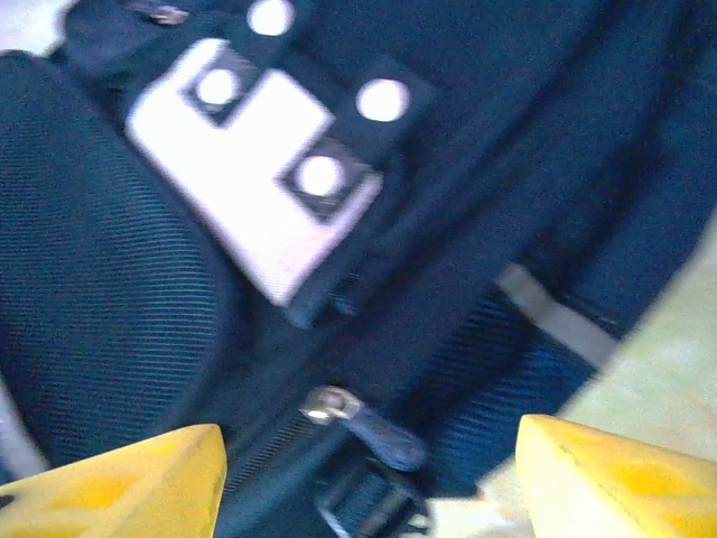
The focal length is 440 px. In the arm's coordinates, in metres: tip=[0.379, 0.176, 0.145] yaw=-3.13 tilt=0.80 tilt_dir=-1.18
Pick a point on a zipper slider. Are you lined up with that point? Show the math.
Zipper slider: pixel (394, 445)
Going straight down, the gripper lands at: (438, 423)
Offset right in the image ≈ -0.013 m
Offset up in the image ≈ -0.007 m
Image right, in the arm's axes = (cos(yaw), sin(yaw)) = (cos(-3.13), sin(-3.13)) = (-1.000, -0.012)
Image up, in the arm's axes = (-sin(yaw), cos(yaw)) = (0.012, -1.000)
Move = offset right × image right + offset up × image up = -0.013 × (-1.000, -0.012) + (-0.007) × (0.012, -1.000) = (0.013, 0.007) m
Target = tip + move = (0.379, 0.176) + (0.013, 0.007) = (0.392, 0.183) m
Length of the move = √(0.013² + 0.007²) = 0.015 m
Lined up (within 0.02 m)? 0.015 < 0.02, so yes
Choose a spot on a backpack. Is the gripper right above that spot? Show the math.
Backpack: pixel (529, 193)
Going straight down, the gripper lands at: (438, 423)
Offset right in the image ≈ 0.040 m
Offset up in the image ≈ 0.076 m
Image right, in the arm's axes = (cos(yaw), sin(yaw)) = (cos(-3.13), sin(-3.13)) = (-1.000, -0.012)
Image up, in the arm's axes = (-sin(yaw), cos(yaw)) = (0.012, -1.000)
Move = offset right × image right + offset up × image up = 0.040 × (-1.000, -0.012) + 0.076 × (0.012, -1.000) = (-0.039, -0.076) m
Target = tip + move = (0.379, 0.176) + (-0.039, -0.076) = (0.340, 0.100) m
Length of the move = √((-0.039)² + (-0.076)²) = 0.085 m
Lined up (within 0.02 m)? 0.085 ≥ 0.02, so no
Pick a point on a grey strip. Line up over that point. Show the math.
Grey strip: pixel (553, 318)
Going straight down, the gripper lands at: (438, 423)
Offset right in the image ≈ 0.042 m
Offset up in the image ≈ 0.035 m
Image right, in the arm's axes = (cos(yaw), sin(yaw)) = (cos(-3.13), sin(-3.13)) = (-1.000, -0.012)
Image up, in the arm's axes = (-sin(yaw), cos(yaw)) = (0.012, -1.000)
Move = offset right × image right + offset up × image up = 0.042 × (-1.000, -0.012) + 0.035 × (0.012, -1.000) = (-0.042, -0.036) m
Target = tip + move = (0.379, 0.176) + (-0.042, -0.036) = (0.337, 0.140) m
Length of the move = √((-0.042)² + (-0.036)²) = 0.055 m
Lined up before the move (within 0.02 m)? 0.055 ≥ 0.02, so no
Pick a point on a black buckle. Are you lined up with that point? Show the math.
Black buckle: pixel (372, 501)
Going straight down, the gripper lands at: (438, 423)
Offset right in the image ≈ -0.025 m
Offset up in the image ≈ -0.027 m
Image right, in the arm's axes = (cos(yaw), sin(yaw)) = (cos(-3.13), sin(-3.13)) = (-1.000, -0.012)
Image up, in the arm's axes = (-sin(yaw), cos(yaw)) = (0.012, -1.000)
Move = offset right × image right + offset up × image up = -0.025 × (-1.000, -0.012) + (-0.027) × (0.012, -1.000) = (0.025, 0.027) m
Target = tip + move = (0.379, 0.176) + (0.025, 0.027) = (0.404, 0.203) m
Length of the move = √(0.025² + 0.027²) = 0.037 m
Lined up (within 0.02 m)? 0.037 ≥ 0.02, so no
